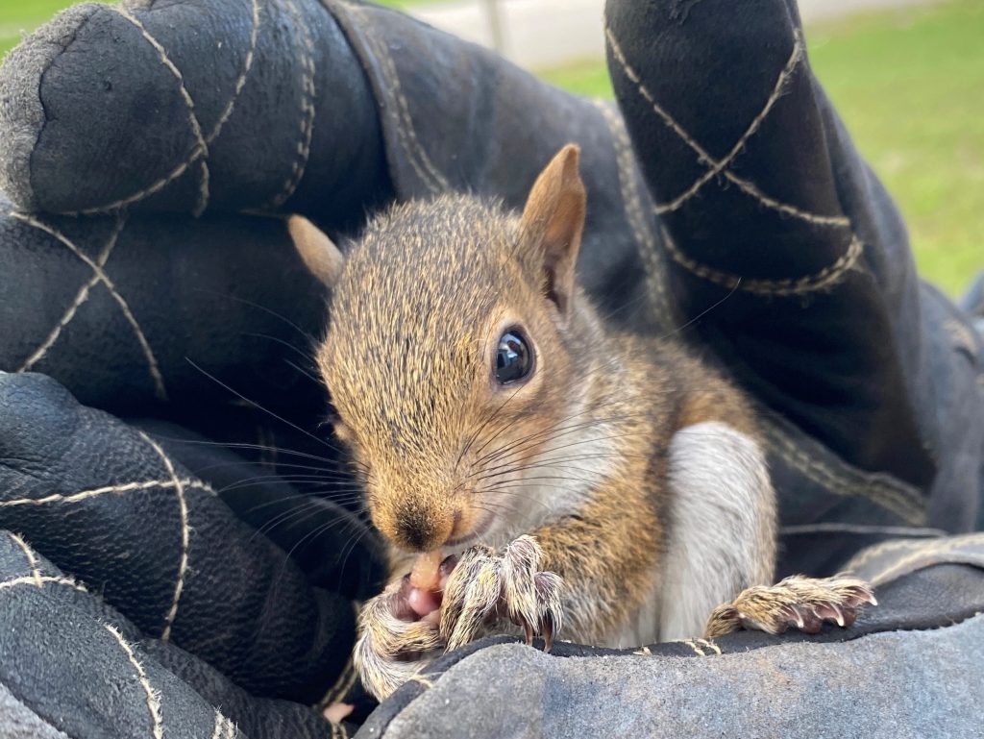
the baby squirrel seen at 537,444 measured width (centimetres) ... 5.4
